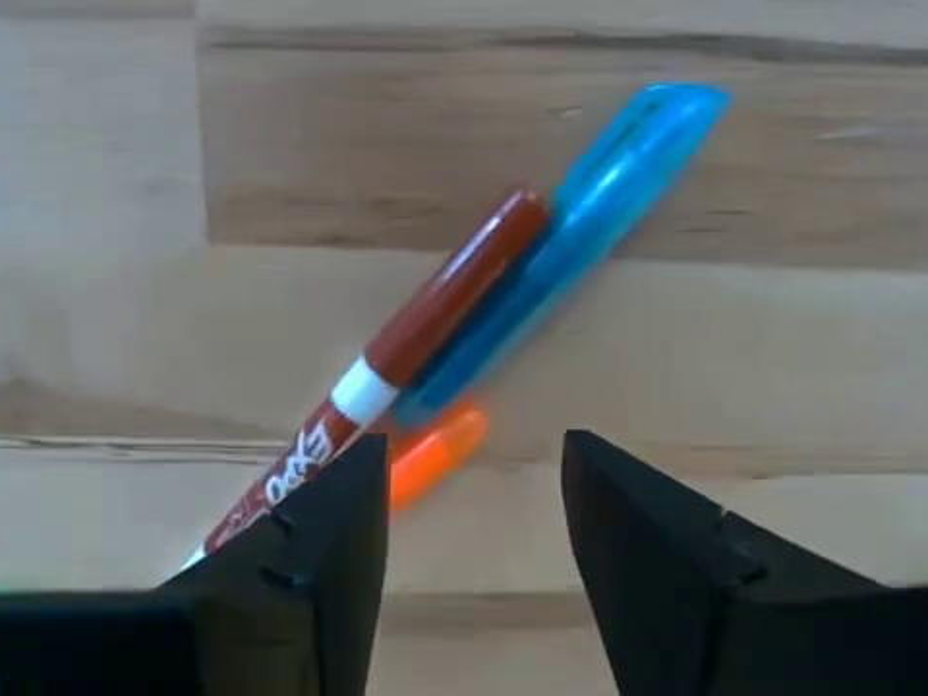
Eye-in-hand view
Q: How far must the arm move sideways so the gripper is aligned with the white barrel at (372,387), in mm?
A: About 22 mm to the left.
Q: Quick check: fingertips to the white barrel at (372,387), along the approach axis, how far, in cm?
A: About 3.0 cm.
